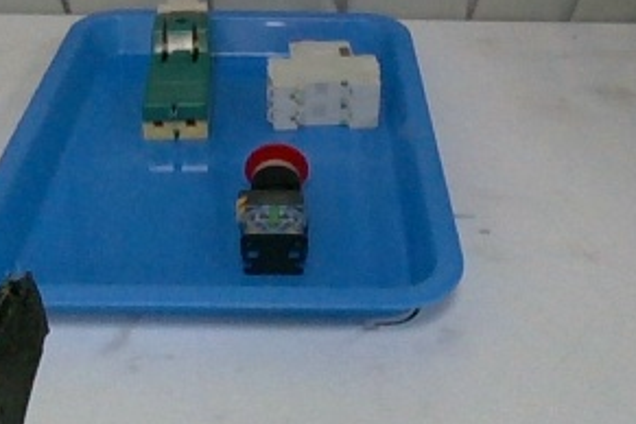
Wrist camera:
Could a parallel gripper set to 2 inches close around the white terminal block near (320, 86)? no
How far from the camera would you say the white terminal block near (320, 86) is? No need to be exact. roughly 23 inches
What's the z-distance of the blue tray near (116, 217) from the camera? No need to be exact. roughly 21 inches
